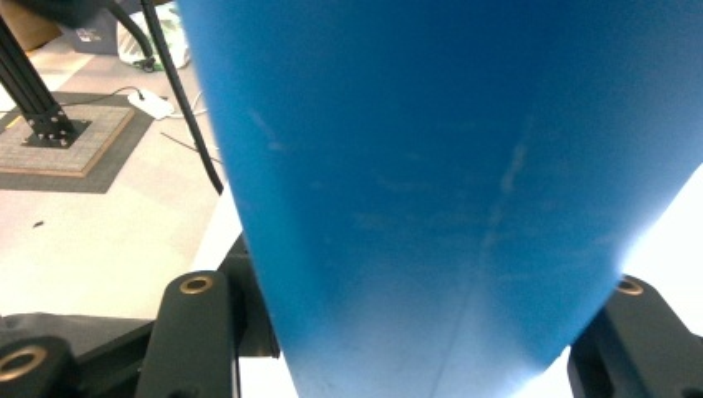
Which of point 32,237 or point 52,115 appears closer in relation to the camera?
point 32,237

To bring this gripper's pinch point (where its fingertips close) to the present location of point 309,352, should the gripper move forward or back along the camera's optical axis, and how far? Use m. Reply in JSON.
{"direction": "back", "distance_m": 0.043}

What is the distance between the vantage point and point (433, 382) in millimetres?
75

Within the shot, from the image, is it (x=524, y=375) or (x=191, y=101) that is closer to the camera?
(x=524, y=375)

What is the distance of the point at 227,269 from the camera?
0.081 meters

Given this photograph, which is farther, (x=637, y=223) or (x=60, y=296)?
(x=60, y=296)

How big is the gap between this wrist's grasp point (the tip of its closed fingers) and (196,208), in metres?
1.248

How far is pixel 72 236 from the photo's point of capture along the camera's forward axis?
3.740 ft

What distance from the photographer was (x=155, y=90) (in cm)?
172.5

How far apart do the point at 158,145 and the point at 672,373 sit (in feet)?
5.411

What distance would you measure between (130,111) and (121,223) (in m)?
0.655

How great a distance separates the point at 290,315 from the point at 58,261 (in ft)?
4.418

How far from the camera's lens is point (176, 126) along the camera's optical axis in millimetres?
1543

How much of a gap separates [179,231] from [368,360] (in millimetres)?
1235

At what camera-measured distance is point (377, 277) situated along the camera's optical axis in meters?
0.052

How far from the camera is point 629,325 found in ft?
0.211

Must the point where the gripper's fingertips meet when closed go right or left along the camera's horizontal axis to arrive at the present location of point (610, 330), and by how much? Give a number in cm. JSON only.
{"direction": "right", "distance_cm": 3.8}

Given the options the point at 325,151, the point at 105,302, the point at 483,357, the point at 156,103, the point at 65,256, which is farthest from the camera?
the point at 156,103

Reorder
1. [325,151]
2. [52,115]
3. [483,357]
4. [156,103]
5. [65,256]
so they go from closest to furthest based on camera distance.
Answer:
[325,151] → [483,357] → [65,256] → [52,115] → [156,103]

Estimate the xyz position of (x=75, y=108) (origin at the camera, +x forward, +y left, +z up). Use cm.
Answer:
(159.0, 122.6, 39.9)

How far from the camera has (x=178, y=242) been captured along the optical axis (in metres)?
1.136

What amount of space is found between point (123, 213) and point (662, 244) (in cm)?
137.6

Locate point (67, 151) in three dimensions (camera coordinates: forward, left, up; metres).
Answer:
(1.395, 1.107, 0.182)

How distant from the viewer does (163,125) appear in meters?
1.551

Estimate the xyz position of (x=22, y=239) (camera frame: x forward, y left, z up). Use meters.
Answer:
(1.124, 1.032, -0.130)

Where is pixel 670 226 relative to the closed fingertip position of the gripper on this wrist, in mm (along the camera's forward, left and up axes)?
(242, -308, -21)
